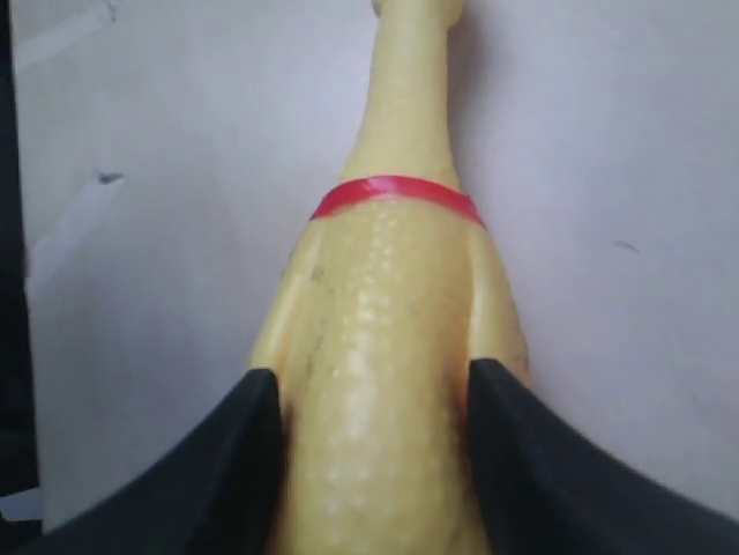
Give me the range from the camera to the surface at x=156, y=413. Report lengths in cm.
22.0 centimeters
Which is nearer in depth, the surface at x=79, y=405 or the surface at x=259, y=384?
the surface at x=259, y=384
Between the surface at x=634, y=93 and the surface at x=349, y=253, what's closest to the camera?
the surface at x=349, y=253
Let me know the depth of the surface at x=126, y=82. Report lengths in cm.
29.2 centimeters
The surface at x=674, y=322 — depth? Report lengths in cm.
17.8 centimeters
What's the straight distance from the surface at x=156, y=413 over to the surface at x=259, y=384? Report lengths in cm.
13.5 centimeters
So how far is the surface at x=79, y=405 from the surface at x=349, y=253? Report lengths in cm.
17.0 centimeters
